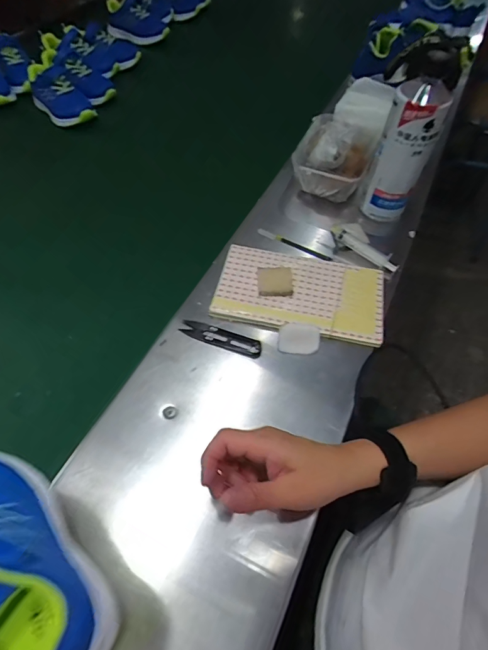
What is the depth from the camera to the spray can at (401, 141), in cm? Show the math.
Edge pixels: (429, 79), (382, 222)
Actual span across the line of sight ≈ 20.7 cm
Span in pixels = √((429 - 382)² + (222 - 79)²) = 151 px
Focal length ≈ 400 px
Distance from the camera = focal length · actual span / span in pixels = 400 · 20.7 / 151 = 54.8 cm
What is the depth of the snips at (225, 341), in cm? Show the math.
Edge pixels: (178, 328), (260, 355)
Actual span across the line of sight ≈ 10.3 cm
Span in pixels = √((260 - 178)² + (355 - 328)²) = 86 px
Distance from the camera = focal length · actual span / span in pixels = 400 · 10.3 / 86 = 47.9 cm
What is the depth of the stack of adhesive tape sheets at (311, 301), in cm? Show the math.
Edge pixels: (218, 279), (383, 309)
Actual span across the line of sight ≈ 21.7 cm
Span in pixels = √((383 - 218)² + (309 - 279)²) = 168 px
Distance from the camera = focal length · actual span / span in pixels = 400 · 21.7 / 168 = 51.7 cm
